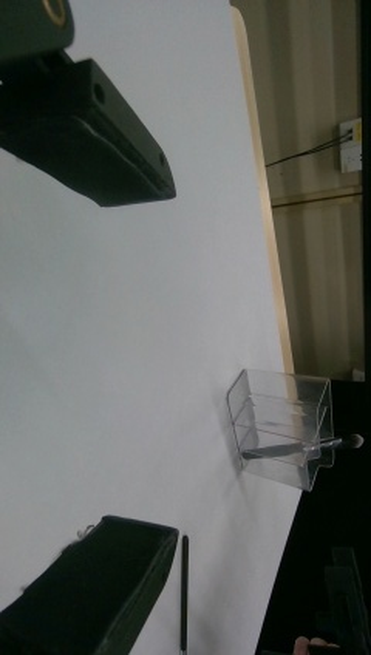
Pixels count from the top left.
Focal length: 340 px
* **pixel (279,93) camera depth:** 48.4in
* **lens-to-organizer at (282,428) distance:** 14.0in
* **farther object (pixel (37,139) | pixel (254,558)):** pixel (254,558)
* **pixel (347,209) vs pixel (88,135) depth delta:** 51.2in
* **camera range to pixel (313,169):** 52.4in
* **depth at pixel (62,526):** 8.1in
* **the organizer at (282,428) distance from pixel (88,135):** 13.7in
